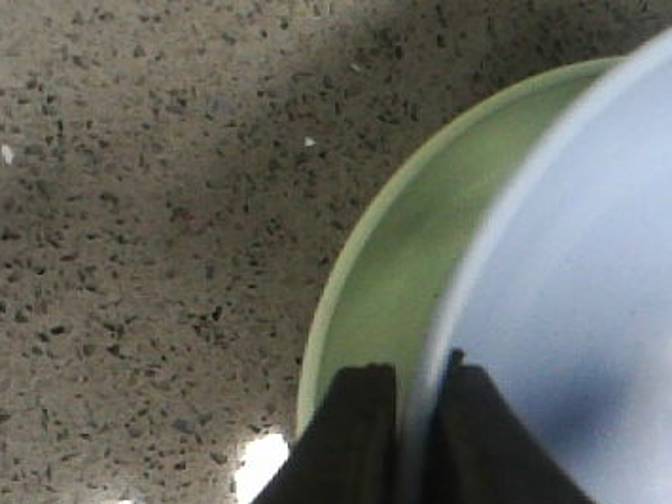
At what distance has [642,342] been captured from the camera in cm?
15.3

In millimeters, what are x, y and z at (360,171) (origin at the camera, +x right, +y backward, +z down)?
(6, -214, -19)

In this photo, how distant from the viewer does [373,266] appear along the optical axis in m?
0.173

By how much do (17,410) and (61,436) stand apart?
0.035 ft

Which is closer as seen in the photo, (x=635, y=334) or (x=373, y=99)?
(x=635, y=334)

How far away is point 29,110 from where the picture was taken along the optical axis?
0.205 meters

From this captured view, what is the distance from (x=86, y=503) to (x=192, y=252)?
5.8 cm

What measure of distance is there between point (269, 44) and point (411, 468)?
5.07 inches

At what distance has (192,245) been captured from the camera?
8.27 inches

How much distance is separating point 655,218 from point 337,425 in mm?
70

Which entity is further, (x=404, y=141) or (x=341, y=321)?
(x=404, y=141)

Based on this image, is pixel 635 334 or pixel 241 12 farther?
pixel 241 12

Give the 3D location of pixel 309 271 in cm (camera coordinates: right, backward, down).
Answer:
(-0.6, -21.4, 0.5)

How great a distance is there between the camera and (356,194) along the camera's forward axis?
21.4 cm

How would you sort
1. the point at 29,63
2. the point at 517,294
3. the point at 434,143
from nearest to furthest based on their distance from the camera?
the point at 517,294, the point at 434,143, the point at 29,63

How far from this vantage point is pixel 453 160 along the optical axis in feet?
0.567

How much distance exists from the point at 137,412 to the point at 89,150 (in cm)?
5.8

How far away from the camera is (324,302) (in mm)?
168

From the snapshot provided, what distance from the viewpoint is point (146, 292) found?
0.209 metres

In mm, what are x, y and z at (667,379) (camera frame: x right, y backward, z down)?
(56, -154, 22)

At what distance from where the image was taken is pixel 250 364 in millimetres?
213

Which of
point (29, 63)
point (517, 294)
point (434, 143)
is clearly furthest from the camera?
point (29, 63)

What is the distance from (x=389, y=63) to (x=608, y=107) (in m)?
0.102
